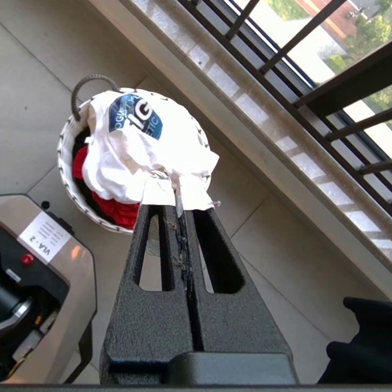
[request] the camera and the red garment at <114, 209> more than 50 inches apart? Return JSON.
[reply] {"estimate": false}
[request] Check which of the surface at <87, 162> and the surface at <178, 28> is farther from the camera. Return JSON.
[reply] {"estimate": "surface at <178, 28>"}
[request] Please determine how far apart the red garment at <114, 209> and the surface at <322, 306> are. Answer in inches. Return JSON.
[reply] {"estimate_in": 37.1}
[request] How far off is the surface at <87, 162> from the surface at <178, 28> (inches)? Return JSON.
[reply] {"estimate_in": 19.8}
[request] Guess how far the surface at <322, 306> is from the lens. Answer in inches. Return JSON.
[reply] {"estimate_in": 54.9}
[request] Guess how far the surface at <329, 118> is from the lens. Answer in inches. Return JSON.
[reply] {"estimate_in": 41.0}
